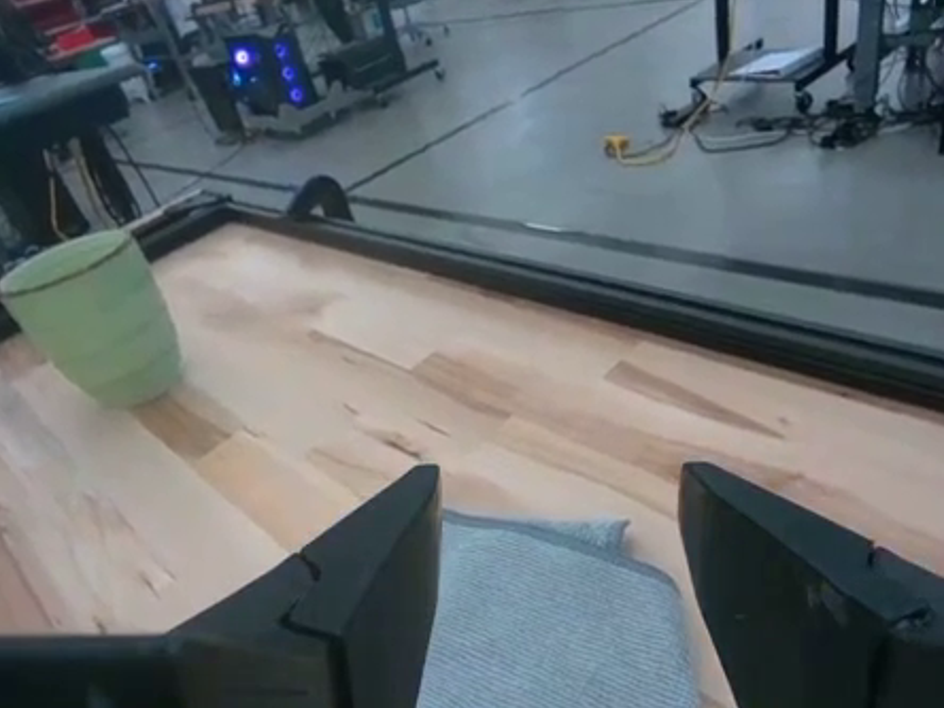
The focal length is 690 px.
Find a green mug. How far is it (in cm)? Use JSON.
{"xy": [83, 302], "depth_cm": 43.0}
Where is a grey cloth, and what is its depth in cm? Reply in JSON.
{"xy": [558, 651], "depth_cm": 24.5}
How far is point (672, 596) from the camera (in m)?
0.252
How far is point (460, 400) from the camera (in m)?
0.401
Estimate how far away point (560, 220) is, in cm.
258.7
